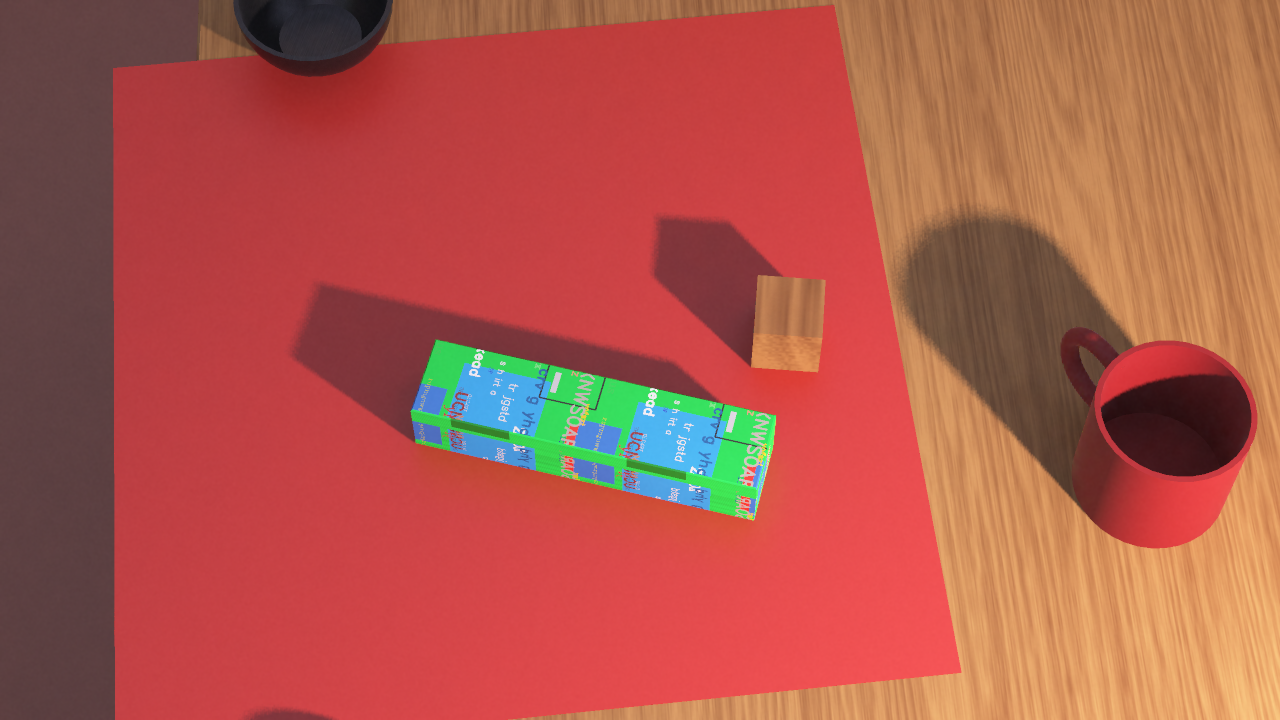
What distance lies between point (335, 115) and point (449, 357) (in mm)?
201

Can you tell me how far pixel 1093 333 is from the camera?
1.260m

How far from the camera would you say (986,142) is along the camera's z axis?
1.400 metres

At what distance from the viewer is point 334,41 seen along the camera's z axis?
1.431 m

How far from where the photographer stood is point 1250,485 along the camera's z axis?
50.74 inches

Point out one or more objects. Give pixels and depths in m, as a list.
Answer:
- mug (1162, 431): 1.301 m
- box (594, 429): 1.263 m

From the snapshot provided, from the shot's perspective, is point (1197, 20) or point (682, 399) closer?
point (682, 399)

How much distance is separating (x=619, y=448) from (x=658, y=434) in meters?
0.022

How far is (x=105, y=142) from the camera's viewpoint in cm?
234.0

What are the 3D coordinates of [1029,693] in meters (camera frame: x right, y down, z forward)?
(0.196, 0.168, 1.230)

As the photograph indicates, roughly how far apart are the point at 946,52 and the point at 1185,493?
0.341m

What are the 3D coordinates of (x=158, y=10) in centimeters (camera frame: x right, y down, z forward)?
(-47.7, -34.6, 242.1)

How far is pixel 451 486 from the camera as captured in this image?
1.288 metres

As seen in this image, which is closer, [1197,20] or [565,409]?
[565,409]

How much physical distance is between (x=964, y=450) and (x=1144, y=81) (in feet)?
0.892

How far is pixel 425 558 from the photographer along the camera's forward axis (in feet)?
4.156

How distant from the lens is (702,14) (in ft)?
4.745

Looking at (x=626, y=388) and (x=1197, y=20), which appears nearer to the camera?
(x=626, y=388)
